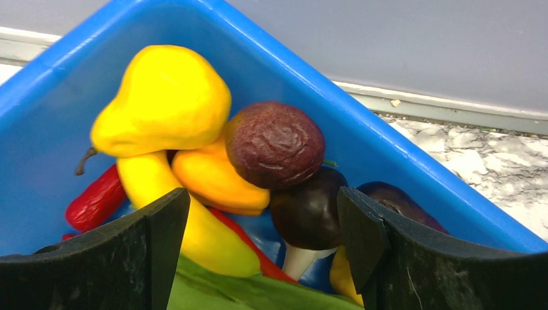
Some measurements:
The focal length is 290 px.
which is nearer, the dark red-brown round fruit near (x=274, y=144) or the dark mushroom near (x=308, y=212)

The dark red-brown round fruit

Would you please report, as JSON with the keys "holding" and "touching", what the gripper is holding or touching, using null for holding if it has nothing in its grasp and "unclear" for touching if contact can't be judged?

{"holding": null, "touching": "unclear"}

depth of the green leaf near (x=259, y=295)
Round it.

Approximately 17 cm

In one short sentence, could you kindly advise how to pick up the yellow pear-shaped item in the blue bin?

Grasp it gently around its rounded body rather than by its thin dark stem.

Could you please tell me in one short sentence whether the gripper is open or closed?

The gripper is open, with a clear gap between its two black fingers.

